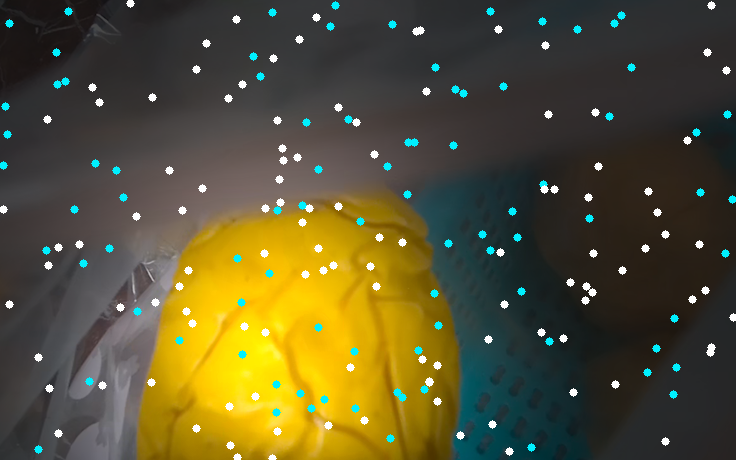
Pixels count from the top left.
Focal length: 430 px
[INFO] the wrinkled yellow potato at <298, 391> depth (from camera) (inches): 2.5
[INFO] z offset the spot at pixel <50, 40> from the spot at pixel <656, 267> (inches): 9.1
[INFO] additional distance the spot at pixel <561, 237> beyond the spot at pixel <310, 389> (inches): 4.8
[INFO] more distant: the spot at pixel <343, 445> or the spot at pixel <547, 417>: spot at pixel <547, 417>
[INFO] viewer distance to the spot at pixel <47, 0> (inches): 16.6
